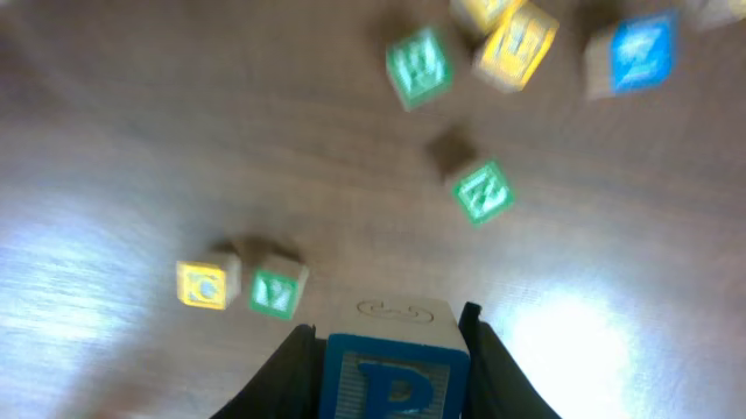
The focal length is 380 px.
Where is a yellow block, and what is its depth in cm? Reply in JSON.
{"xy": [519, 42], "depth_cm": 21.4}
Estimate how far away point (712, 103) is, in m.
0.24
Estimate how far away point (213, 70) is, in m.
0.26
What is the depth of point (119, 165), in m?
0.27
